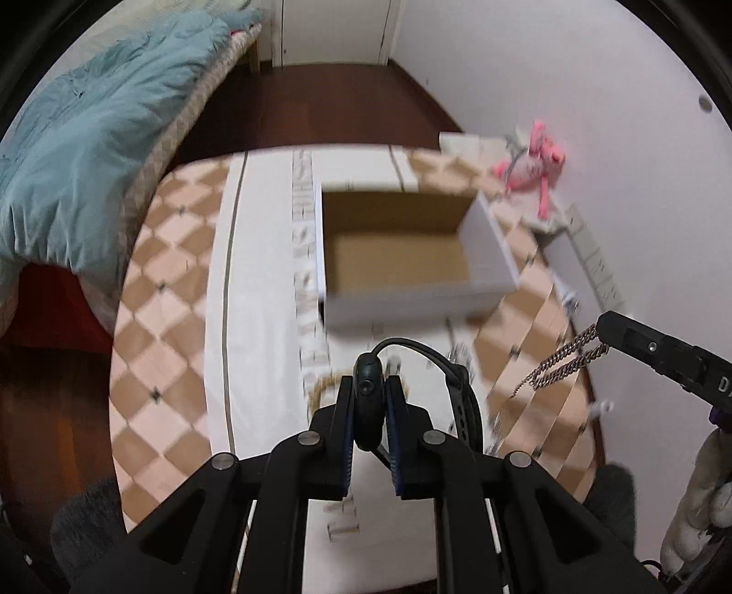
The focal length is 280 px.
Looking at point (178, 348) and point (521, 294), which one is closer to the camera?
point (178, 348)

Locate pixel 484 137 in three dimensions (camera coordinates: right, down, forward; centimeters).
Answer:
(51.0, -76.2, 98.8)

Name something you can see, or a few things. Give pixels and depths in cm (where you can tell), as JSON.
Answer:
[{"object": "white lettered runner", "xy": [261, 320], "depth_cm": 25.7}, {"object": "black watch", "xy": [368, 389], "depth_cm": 9.4}, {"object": "blue quilt", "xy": [92, 137]}, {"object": "chain", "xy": [563, 361]}, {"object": "checkered table", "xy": [165, 293], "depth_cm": 25.0}, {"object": "rubbery strap", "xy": [462, 402]}]

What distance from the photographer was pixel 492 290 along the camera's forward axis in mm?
230

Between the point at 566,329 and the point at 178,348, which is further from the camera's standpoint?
the point at 566,329

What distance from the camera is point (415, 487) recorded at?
0.212 feet

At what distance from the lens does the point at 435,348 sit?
0.270 meters

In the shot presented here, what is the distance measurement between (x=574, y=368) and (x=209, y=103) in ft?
6.486

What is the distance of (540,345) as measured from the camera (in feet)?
0.944

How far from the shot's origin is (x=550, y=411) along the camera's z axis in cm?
25.6

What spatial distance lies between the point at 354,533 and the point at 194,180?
1.553 feet

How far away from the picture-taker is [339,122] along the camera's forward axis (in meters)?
1.140

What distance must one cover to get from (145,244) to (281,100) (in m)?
1.462

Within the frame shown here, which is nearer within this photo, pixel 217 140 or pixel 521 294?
pixel 521 294

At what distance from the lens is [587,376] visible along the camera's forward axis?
68.4 cm

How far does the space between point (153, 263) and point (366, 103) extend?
1.513 meters

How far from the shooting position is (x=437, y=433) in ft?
0.260

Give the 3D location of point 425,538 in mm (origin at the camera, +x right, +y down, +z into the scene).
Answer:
(53, 211, 192)
